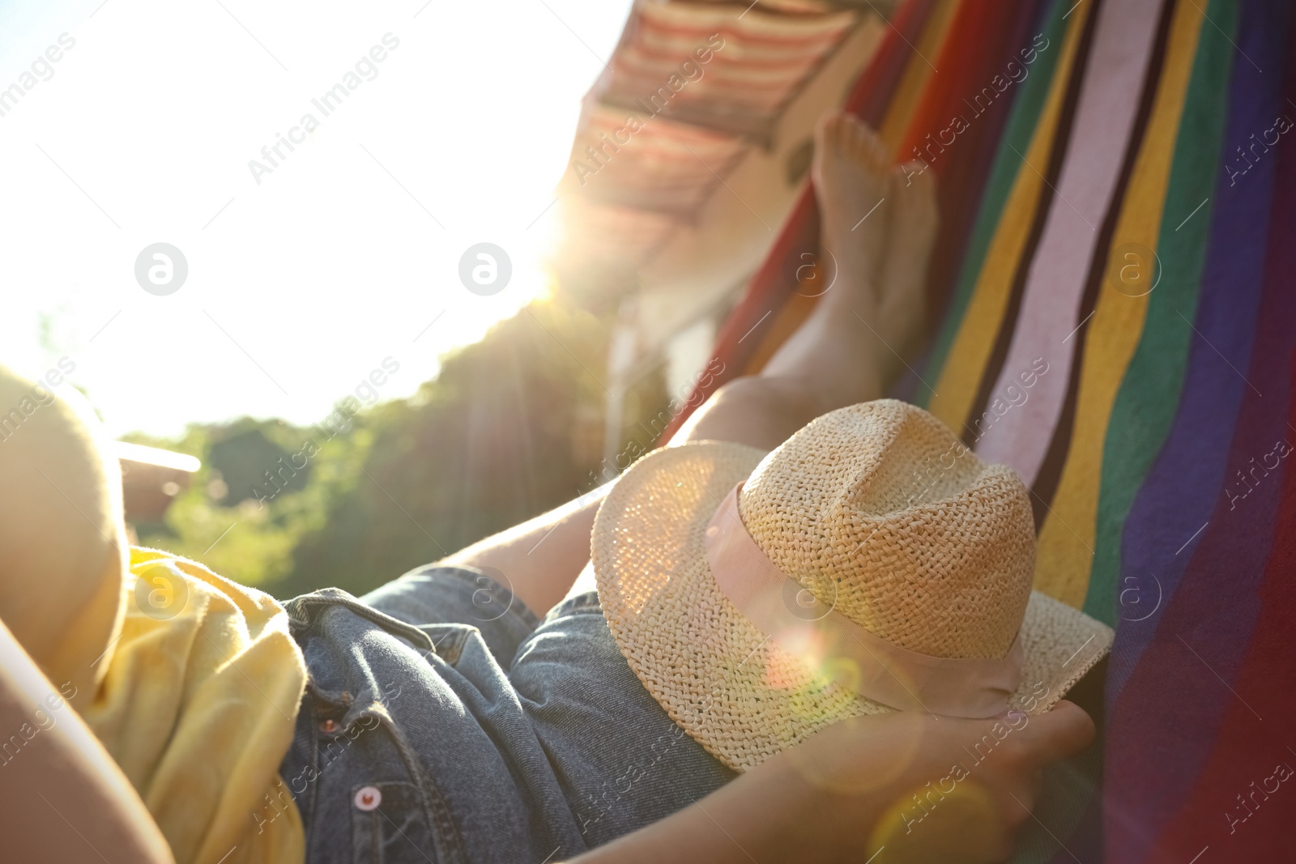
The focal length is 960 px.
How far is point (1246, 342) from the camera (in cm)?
76.8
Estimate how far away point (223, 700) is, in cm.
56.2
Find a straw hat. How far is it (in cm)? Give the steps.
Position in the image: (833, 582)
Endpoints: (595, 570), (1108, 628)
Size in pixels = sqrt((1108 - 595)**2 + (628 - 570)**2) = 516 px
Actual size ~ 35.0 cm
Distance from the camera = focal length * actual size / size in pixels = 960 * 35.0 / 516 = 65.1 cm
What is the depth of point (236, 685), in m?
0.572
